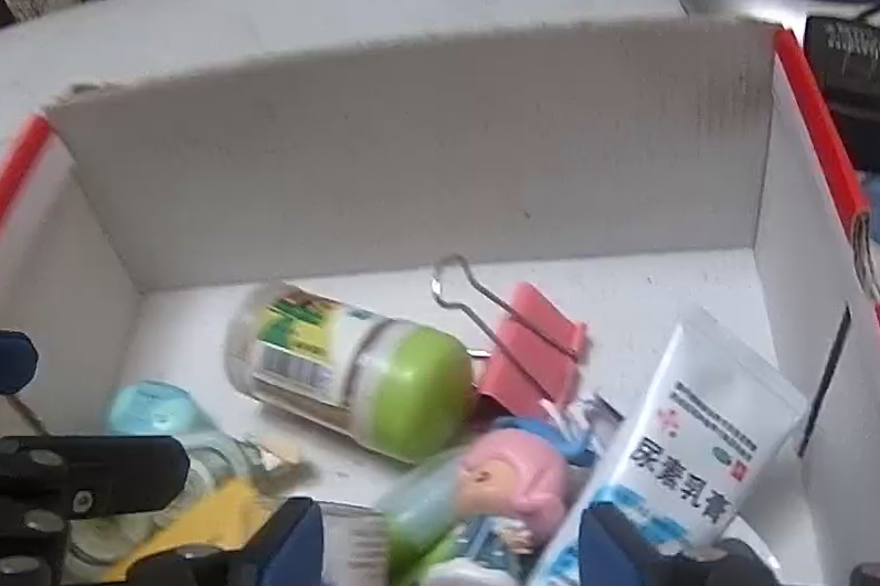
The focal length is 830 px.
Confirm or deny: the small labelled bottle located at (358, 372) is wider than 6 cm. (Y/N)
N
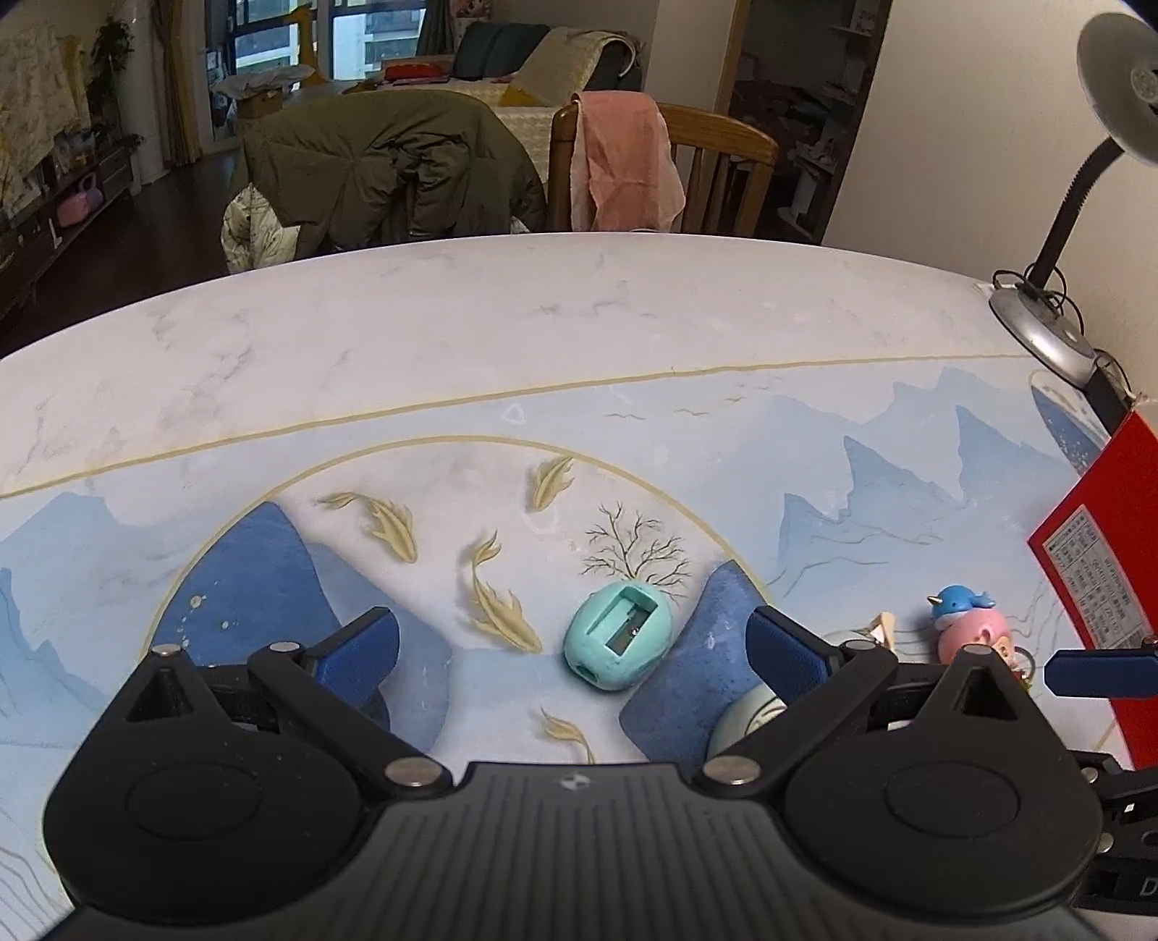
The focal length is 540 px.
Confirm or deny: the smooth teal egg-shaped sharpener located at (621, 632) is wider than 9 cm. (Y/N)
N
